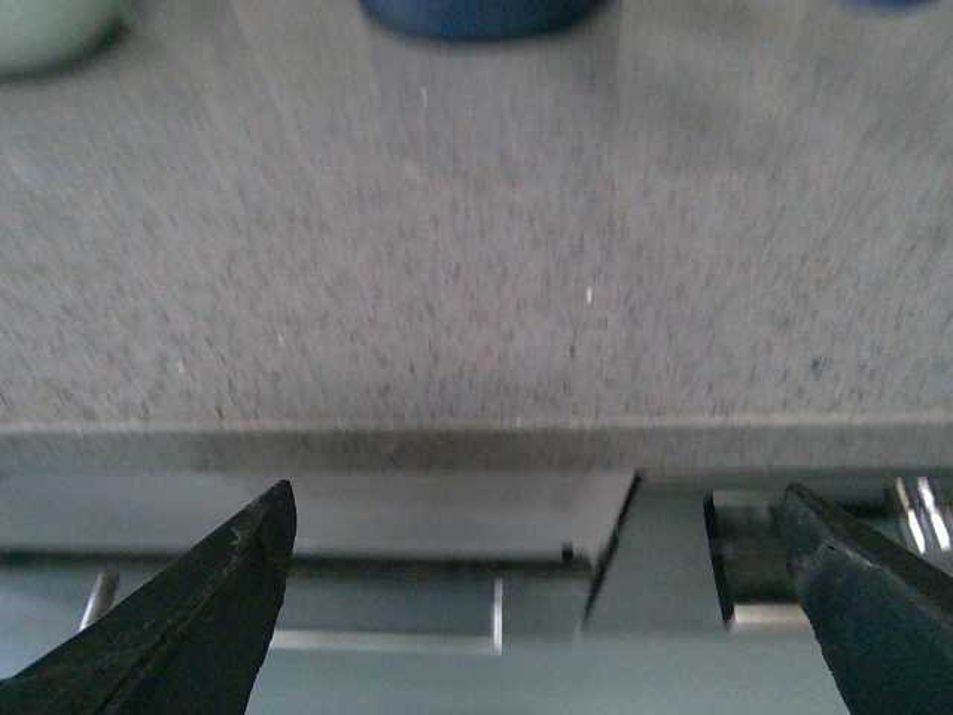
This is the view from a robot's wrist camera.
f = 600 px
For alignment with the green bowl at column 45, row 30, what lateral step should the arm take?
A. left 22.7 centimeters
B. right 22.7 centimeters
A
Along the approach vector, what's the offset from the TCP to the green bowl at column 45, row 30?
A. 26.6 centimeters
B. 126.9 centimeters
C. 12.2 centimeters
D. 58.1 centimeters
A
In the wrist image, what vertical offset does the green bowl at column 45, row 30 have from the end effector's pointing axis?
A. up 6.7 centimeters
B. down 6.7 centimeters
A
